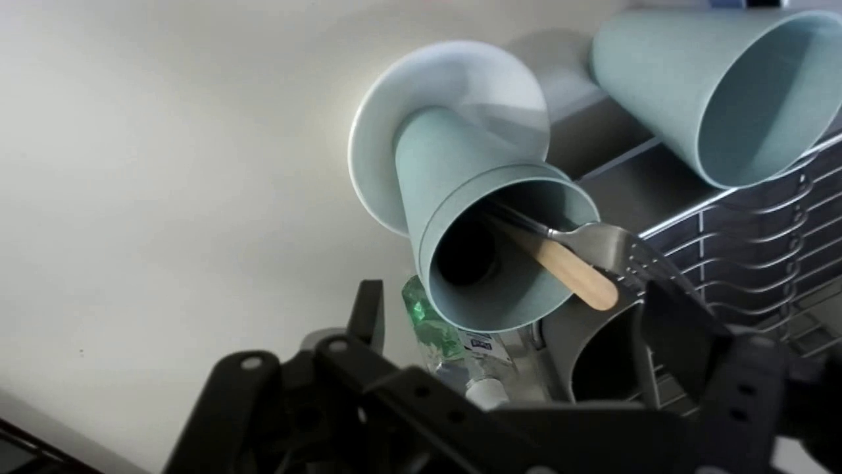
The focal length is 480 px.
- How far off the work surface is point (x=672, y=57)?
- About 9.2 cm.
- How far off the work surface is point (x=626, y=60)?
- About 5.3 cm.
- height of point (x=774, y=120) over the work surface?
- About 11.8 cm.
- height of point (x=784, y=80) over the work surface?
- About 11.2 cm.
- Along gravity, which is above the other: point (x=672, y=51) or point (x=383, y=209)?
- Point (x=672, y=51).
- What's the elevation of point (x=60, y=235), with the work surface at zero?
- About 0.0 cm.
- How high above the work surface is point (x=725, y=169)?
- About 12.4 cm.
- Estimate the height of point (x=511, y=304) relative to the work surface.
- About 14.4 cm.
